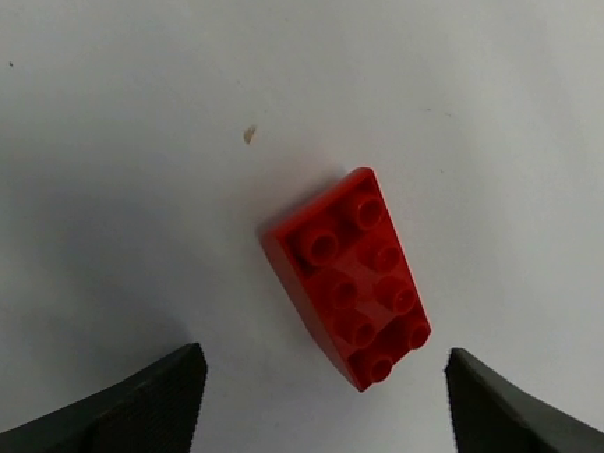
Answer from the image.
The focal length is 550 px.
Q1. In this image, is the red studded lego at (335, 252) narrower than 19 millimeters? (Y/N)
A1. N

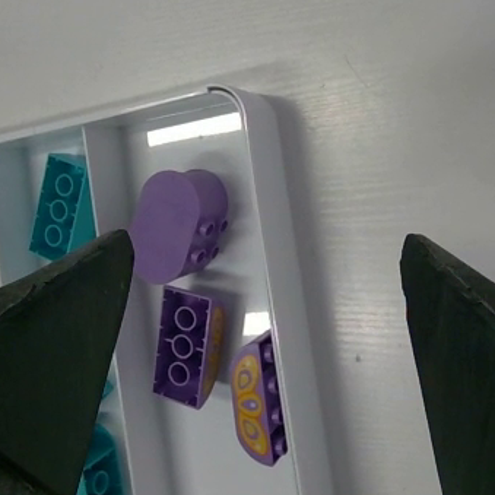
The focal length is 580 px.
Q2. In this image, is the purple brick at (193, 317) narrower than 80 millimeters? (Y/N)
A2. Y

